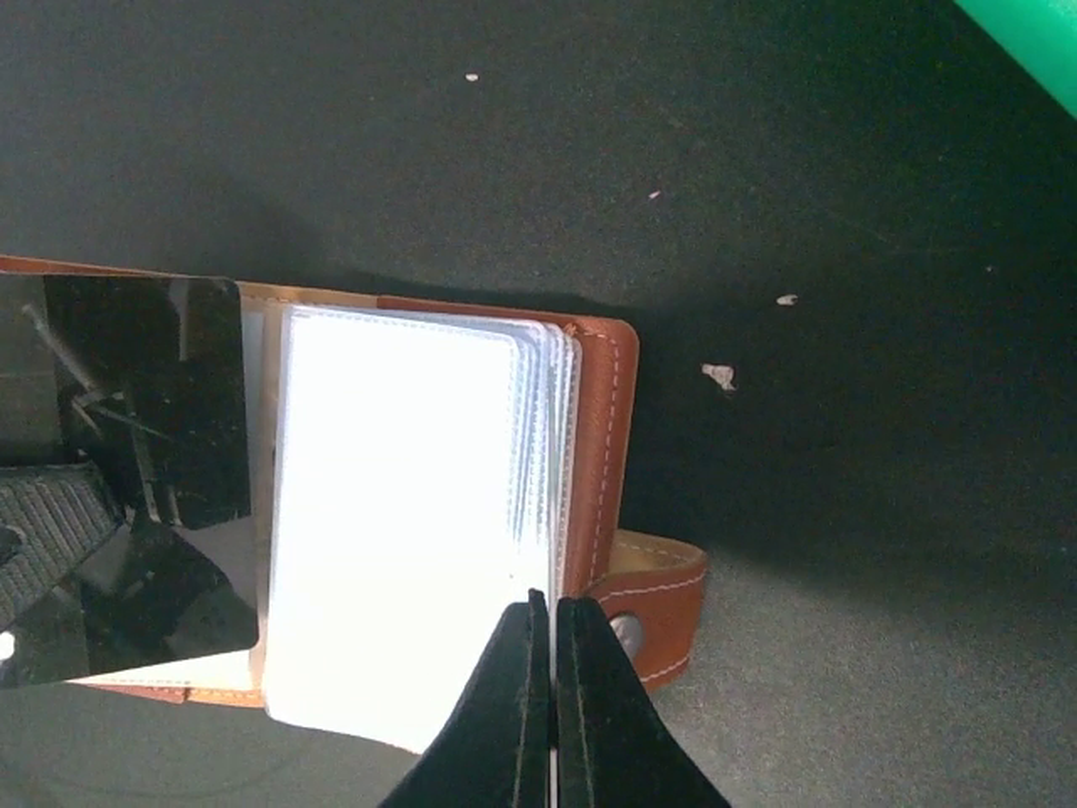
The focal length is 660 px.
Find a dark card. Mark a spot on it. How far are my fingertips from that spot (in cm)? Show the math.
Where the fingertips would meet: pixel (550, 635), depth ≈ 9.6 cm
Dark card: pixel (125, 475), depth ≈ 13.5 cm
Ahead = object depth - fingertip depth = 13.5 - 9.6 = 3.9 cm
Right of the fingertips ≈ -8.7 cm
Down from the fingertips ≈ -1.9 cm
Total distance = √(ahead² + right² + down²) = √(3.9² + (-8.7)² + (-1.9)²) = 9.7 cm
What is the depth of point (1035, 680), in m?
0.110
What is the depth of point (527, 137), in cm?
13.4
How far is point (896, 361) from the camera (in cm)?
11.4
